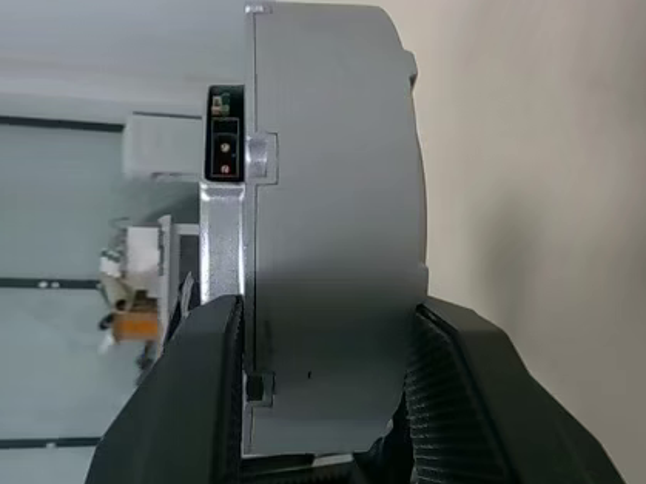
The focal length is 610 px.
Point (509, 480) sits 6.4 centimetres from the camera.
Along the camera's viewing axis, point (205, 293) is 10.4 centimetres out.
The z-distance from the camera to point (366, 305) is 9.4 centimetres.
